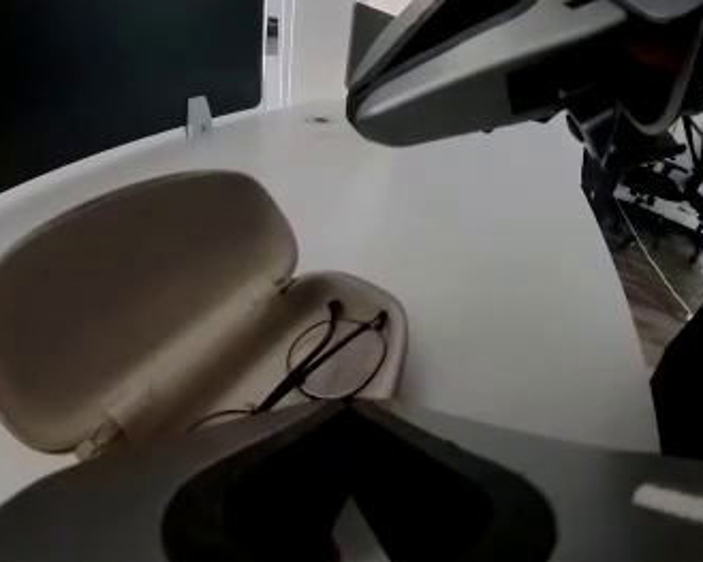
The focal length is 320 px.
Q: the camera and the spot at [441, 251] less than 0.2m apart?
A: No.
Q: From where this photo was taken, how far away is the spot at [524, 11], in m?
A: ~0.079m.
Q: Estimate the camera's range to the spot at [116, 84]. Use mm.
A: ~297mm.
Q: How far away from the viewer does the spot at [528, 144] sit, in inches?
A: ~24.2in.
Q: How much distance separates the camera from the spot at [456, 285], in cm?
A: ~23.1cm.
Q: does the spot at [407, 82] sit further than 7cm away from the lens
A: Yes.
